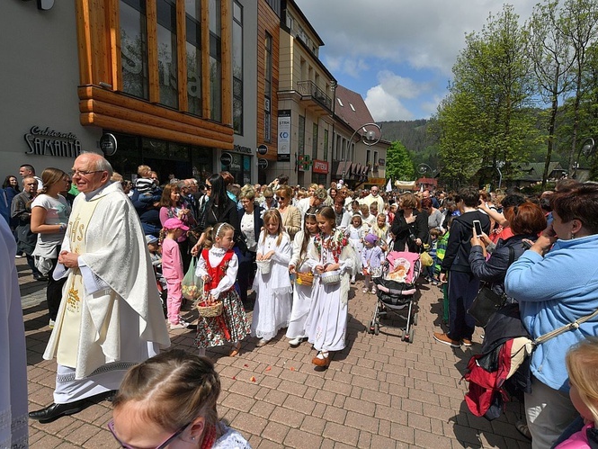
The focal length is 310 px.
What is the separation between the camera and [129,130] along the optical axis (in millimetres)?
10364

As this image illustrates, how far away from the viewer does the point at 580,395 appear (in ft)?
4.12

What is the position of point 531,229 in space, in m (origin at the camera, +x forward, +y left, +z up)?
(2.81, -2.14, -0.05)

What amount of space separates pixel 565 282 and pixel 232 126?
16245 mm

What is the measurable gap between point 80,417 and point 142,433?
2.32m

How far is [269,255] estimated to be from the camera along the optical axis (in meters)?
4.19

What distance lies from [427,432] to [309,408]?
107 cm

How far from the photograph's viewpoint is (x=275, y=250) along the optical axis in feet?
13.9

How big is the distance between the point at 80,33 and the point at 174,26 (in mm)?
4514

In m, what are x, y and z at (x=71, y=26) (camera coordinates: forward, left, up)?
(8.80, 6.31, 5.50)

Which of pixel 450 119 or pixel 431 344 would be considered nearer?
pixel 431 344

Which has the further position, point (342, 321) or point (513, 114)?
point (513, 114)

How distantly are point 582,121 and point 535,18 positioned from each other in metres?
9.02

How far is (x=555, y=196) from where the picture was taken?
6.16 ft

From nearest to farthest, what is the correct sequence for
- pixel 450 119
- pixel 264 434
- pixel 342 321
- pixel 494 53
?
pixel 264 434 → pixel 342 321 → pixel 494 53 → pixel 450 119

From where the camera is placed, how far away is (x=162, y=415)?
1166 millimetres

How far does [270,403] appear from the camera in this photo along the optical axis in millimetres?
3036

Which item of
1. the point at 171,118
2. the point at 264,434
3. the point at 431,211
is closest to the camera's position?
the point at 264,434

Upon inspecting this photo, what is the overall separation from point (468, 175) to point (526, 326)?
25.5 m

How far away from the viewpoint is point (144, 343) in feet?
10.2

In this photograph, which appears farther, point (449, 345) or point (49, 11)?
point (49, 11)

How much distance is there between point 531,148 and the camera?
68.3 ft

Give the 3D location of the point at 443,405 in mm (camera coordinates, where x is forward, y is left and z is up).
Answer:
(3112, -1470, -1832)
